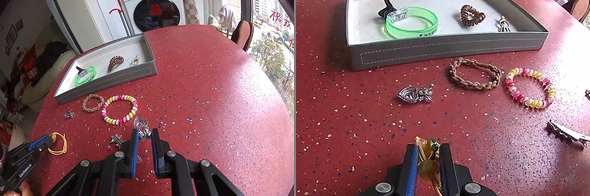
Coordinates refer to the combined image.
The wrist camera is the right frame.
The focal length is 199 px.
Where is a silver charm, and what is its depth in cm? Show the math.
Location: (415, 94)
Opposite edges: (396, 95), (432, 92)
Span in the image = √((432 - 396)² + (95 - 92)²) = 36 px
Actual span ≈ 3.5 cm
Depth = focal length × actual span / span in the image = 199 × 3.5 / 36 = 19.3 cm
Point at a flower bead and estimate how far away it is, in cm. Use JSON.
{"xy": [427, 166], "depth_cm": 11.8}
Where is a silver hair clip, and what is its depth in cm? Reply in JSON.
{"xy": [569, 134], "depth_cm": 18.0}
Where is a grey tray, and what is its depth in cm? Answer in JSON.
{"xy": [446, 51], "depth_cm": 23.3}
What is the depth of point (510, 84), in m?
0.216
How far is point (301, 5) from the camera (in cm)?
33.3
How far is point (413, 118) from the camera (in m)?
0.184
